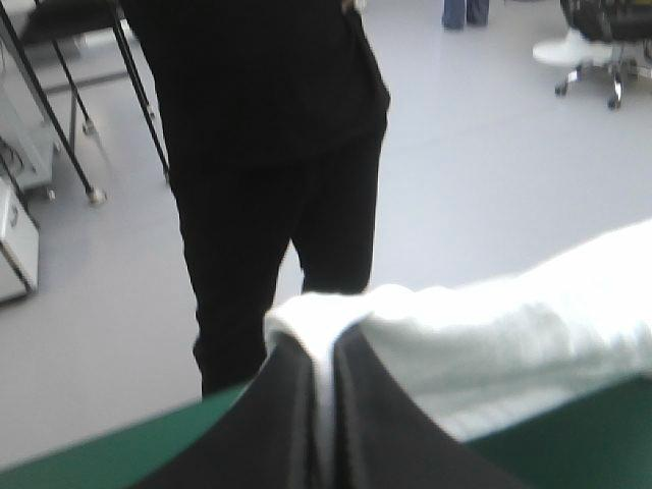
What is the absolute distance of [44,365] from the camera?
5.781ft

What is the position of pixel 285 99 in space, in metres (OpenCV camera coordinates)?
(-0.050, -0.167, 0.700)

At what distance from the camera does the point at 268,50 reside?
0.655 meters

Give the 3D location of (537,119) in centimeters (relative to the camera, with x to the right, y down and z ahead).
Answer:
(112.4, -52.1, 264.9)

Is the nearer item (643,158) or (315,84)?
(315,84)

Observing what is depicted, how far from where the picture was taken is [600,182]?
2.133 m

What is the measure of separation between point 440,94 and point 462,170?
907 mm

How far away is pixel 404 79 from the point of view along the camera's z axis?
10.882 feet

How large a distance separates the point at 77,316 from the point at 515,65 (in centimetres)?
289.4

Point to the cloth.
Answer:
(479, 337)

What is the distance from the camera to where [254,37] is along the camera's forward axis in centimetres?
64.0

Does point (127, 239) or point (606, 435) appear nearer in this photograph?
point (606, 435)

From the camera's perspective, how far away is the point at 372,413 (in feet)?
0.252

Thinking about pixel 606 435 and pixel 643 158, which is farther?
pixel 643 158

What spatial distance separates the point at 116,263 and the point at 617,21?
7.736 ft

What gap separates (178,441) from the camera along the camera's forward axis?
47.2 cm

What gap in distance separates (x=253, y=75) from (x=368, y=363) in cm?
61.9

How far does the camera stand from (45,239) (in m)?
2.397
